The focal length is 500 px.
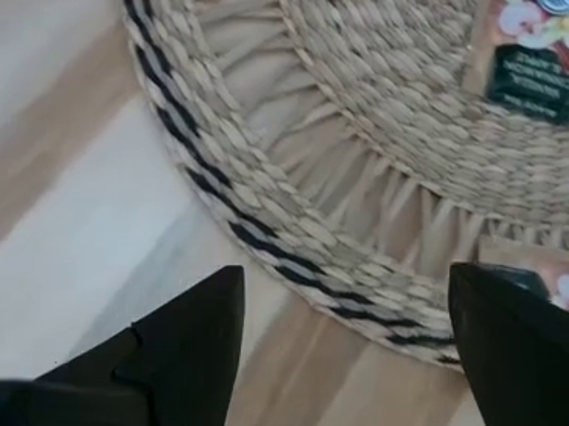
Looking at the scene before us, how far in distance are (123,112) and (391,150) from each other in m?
0.11

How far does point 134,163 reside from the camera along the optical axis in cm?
18.9

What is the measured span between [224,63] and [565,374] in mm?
168

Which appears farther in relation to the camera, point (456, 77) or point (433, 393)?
point (456, 77)

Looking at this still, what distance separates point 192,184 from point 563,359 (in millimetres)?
147

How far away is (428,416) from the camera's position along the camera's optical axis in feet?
0.61

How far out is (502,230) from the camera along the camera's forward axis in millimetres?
204

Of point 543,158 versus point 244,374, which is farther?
point 543,158

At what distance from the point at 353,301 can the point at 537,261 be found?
0.08m

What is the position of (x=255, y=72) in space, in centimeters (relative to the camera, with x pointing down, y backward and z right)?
(-5.7, -20.0, -1.2)

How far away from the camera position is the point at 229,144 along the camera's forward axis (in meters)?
0.19

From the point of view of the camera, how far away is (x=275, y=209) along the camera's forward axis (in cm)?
19.0

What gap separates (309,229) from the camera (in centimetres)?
19.1

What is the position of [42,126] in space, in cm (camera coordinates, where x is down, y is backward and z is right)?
(-3.2, -18.7, -9.0)

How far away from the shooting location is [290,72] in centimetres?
20.3

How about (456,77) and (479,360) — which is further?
(456,77)

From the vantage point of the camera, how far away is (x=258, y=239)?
0.19 m
